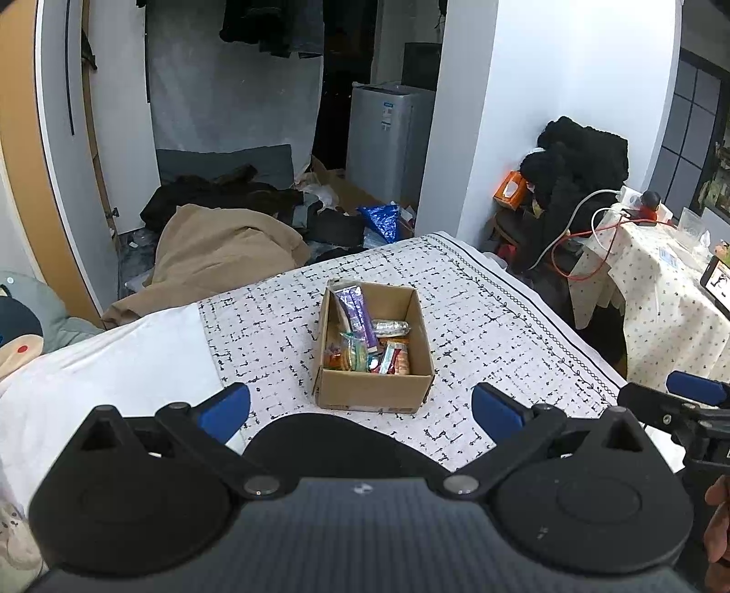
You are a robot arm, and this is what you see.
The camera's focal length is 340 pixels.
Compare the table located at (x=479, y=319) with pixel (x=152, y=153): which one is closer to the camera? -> The table located at (x=479, y=319).
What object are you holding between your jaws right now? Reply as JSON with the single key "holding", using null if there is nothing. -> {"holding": null}
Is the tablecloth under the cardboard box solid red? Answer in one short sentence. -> No, it is white with a dark pattern.
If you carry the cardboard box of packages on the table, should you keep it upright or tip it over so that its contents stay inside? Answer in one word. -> Upright
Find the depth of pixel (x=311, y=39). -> ~3.5 feet.
